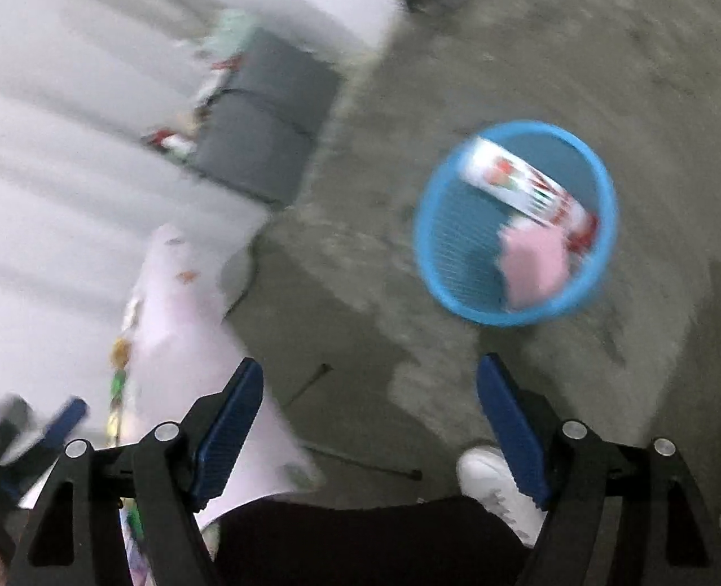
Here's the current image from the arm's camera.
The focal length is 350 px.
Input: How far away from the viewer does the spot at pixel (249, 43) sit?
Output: about 36 inches
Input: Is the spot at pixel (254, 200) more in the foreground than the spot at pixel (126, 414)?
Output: no
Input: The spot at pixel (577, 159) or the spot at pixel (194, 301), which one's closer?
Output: the spot at pixel (577, 159)
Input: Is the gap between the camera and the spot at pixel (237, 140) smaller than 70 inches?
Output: yes
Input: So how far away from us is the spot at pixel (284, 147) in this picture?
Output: about 43 inches
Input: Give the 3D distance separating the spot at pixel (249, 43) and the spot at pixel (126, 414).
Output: about 45 inches
